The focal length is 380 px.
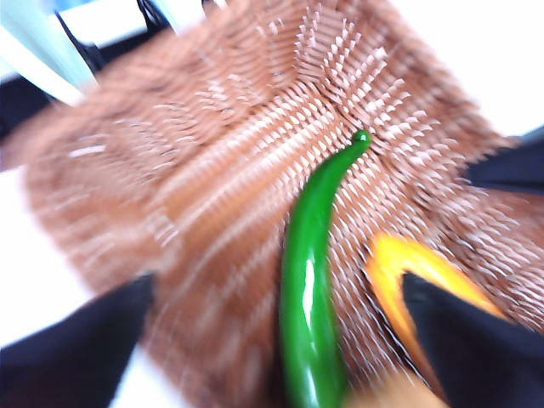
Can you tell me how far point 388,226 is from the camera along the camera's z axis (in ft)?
0.838

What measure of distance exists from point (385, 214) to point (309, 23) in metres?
0.131

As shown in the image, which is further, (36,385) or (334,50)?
(334,50)

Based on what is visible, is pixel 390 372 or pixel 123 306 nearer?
pixel 390 372

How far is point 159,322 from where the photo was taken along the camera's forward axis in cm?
21.6

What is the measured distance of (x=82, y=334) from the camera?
0.276 feet

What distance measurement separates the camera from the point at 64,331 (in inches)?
3.25

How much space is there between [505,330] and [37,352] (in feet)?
0.303

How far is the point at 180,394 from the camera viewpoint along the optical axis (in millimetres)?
78

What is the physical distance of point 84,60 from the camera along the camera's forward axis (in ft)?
1.294

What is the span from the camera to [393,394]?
0.071 meters

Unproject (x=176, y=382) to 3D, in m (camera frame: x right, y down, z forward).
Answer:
(-0.020, 0.034, 0.075)

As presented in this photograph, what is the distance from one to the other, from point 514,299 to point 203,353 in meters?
0.229

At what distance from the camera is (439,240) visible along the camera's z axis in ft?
0.847

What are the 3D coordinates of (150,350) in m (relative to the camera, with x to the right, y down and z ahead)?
(-0.027, 0.030, 0.081)
